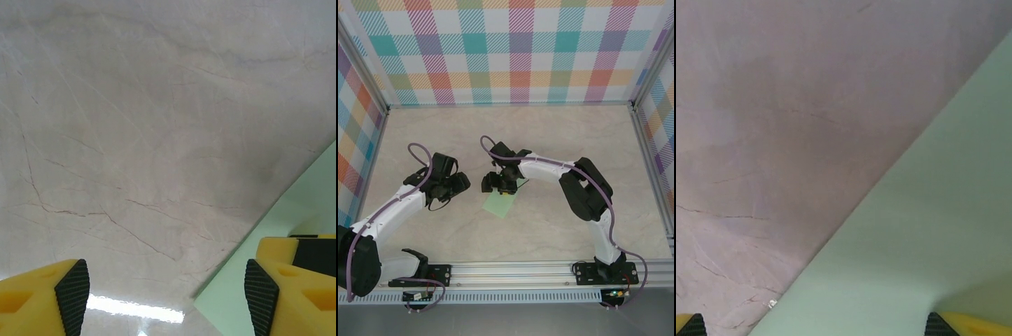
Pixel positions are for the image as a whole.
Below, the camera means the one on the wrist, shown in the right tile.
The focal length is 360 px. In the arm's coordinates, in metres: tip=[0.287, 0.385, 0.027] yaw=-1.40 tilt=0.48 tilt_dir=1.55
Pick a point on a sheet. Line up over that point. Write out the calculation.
Sheet: at (959, 205)
Where the gripper would land: (837, 300)
Offset right in the image ≈ 0.028 m
Offset up in the image ≈ 0.036 m
Image right, in the arm's axes = (cos(yaw), sin(yaw)) = (cos(-1.40), sin(-1.40)) = (0.170, -0.985)
Image up, in the arm's axes = (-sin(yaw), cos(yaw)) = (0.985, 0.170)
Move = offset right * image right + offset up * image up = 0.028 * (0.170, -0.985) + 0.036 * (0.985, 0.170) = (0.040, -0.021) m
Target = tip + move = (0.287, 0.385) + (0.040, -0.021) = (0.327, 0.364) m
Distance to move = sqrt(0.040^2 + (-0.021)^2) = 0.045 m
Lined up to begin with (within 0.02 m)? 0.045 >= 0.02, so no
